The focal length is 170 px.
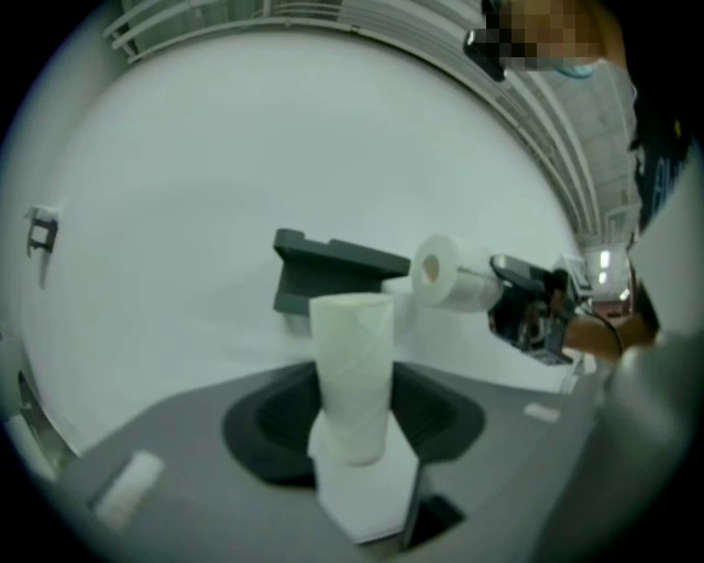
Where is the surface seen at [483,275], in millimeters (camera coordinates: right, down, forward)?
(160, -6, 175)

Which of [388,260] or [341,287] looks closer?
[388,260]

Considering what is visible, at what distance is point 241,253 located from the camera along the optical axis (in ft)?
0.77

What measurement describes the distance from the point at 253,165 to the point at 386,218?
0.913ft

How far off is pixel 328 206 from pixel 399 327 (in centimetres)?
25.5

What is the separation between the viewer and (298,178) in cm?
27.0

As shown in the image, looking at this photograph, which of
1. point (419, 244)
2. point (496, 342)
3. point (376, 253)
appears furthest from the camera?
point (496, 342)

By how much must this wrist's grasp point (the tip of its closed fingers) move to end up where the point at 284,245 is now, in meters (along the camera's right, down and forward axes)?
(-0.081, -0.090, 0.055)

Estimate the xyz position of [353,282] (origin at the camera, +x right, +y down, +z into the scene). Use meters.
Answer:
(-0.001, 0.003, 0.275)

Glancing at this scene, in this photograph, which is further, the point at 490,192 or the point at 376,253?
the point at 490,192

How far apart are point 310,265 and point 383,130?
1.314 ft

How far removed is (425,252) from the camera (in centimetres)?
20.6

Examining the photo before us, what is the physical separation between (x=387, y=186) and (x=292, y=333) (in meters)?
0.34

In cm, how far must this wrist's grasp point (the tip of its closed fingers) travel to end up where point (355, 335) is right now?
5.2

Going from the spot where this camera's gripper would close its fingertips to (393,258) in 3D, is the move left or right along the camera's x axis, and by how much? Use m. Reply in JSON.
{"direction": "right", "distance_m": 0.038}

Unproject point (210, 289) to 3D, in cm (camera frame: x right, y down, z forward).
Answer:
(-22.9, 1.5, 21.6)

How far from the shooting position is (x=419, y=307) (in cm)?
30.8

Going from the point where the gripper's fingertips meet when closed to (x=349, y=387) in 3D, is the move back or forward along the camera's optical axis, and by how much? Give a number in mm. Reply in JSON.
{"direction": "back", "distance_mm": 40}

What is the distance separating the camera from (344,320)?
6.7cm

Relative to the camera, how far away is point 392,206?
1.031ft

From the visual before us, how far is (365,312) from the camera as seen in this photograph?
6.8cm

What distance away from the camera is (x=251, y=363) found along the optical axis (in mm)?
222

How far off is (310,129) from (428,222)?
1.104ft

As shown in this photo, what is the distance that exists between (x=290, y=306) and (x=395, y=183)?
0.32 m

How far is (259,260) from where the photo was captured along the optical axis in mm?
242

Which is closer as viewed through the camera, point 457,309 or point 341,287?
point 457,309

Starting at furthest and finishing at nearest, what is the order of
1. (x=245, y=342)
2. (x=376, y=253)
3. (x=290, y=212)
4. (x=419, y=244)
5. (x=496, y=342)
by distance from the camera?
(x=496, y=342) > (x=419, y=244) > (x=290, y=212) > (x=245, y=342) > (x=376, y=253)
